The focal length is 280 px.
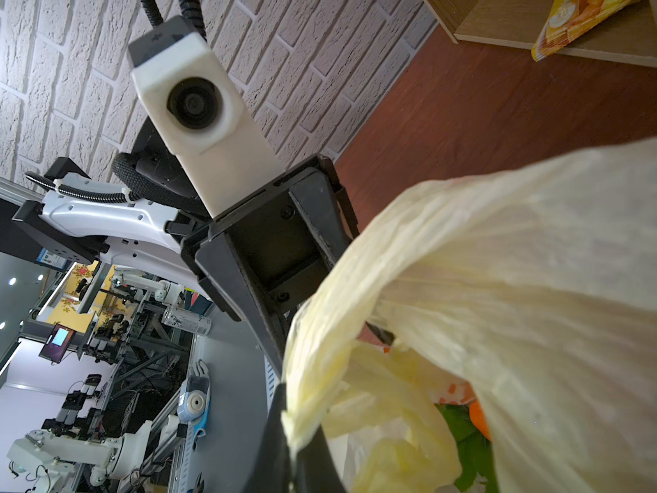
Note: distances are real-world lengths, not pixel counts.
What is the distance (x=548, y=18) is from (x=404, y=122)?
0.732 ft

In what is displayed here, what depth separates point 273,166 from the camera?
0.506 ft

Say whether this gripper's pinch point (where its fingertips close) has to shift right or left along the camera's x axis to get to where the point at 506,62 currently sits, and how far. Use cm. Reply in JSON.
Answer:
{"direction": "right", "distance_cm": 24.9}

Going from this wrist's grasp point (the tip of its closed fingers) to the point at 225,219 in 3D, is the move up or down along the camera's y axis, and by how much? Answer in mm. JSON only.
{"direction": "up", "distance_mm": 63}

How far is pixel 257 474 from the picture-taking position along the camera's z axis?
0.059 m

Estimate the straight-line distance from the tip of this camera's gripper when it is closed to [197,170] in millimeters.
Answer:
108

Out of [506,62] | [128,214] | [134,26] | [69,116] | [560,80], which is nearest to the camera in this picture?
[128,214]

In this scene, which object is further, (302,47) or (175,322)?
(175,322)

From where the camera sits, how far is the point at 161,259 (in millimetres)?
396

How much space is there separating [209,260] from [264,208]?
38mm

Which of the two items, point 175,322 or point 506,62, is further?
point 175,322

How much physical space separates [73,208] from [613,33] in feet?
1.961

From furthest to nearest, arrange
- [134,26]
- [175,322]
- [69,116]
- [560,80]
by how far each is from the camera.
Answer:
[175,322]
[69,116]
[134,26]
[560,80]

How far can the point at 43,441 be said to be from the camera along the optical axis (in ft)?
2.401

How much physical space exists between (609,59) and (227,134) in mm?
387

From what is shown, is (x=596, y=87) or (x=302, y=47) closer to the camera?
(x=596, y=87)

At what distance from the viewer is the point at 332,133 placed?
70.9cm

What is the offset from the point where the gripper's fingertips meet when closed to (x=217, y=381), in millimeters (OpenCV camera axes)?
(-275, 275, 592)

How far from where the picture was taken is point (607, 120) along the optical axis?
0.952 feet

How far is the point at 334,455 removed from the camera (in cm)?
10.8

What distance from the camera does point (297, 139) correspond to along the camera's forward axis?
693 millimetres

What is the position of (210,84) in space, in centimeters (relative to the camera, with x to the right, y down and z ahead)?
(-5.1, -6.5, 11.0)

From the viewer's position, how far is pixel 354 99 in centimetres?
67.7

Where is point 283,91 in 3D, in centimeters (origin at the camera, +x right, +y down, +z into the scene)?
(-10.6, -33.4, 62.1)

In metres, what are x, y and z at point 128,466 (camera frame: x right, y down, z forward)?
(-0.612, 0.631, 0.784)

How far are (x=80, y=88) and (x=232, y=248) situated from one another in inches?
26.23

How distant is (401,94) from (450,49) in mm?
100
